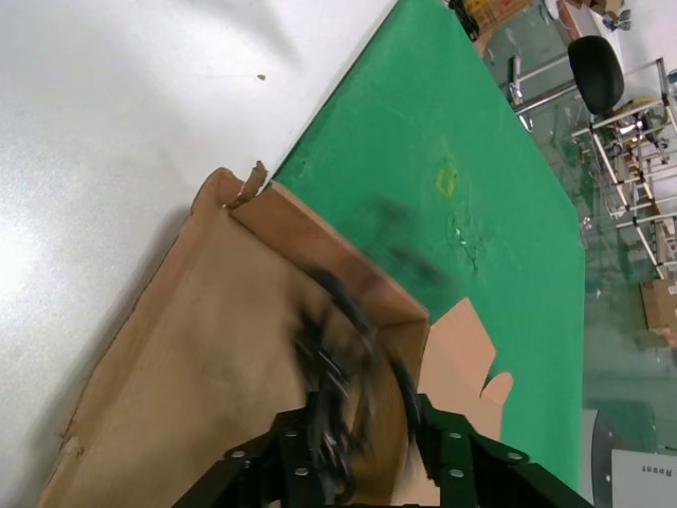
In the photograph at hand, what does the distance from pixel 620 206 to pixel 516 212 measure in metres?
4.324

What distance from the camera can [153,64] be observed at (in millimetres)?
286

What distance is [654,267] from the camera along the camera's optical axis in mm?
4489

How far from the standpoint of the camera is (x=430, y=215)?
469 mm

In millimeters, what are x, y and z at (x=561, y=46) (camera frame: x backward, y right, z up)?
(-4191, 2253, 2152)

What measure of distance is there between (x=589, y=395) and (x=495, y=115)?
280.9 centimetres

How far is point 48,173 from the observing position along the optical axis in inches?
8.98

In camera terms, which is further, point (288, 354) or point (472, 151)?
point (472, 151)

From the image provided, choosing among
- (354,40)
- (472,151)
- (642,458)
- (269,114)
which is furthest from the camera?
(642,458)

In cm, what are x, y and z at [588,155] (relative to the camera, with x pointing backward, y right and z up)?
(-406.2, 245.2, 100.4)

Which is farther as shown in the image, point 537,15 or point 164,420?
point 537,15

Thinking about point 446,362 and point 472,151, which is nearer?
point 446,362

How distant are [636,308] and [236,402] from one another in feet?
15.253

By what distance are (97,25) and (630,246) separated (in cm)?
511.0

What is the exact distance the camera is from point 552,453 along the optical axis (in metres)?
0.546

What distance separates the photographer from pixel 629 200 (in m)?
4.072

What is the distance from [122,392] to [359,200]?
25.0cm

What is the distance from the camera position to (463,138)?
568mm

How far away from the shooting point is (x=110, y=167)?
251 mm

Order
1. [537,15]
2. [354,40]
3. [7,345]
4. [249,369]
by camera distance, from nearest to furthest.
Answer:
1. [7,345]
2. [249,369]
3. [354,40]
4. [537,15]

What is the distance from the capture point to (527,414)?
1.719 feet

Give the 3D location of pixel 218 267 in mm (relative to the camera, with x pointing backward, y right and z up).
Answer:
(-275, -81, -7)

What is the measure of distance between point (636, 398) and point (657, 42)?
10.195 ft
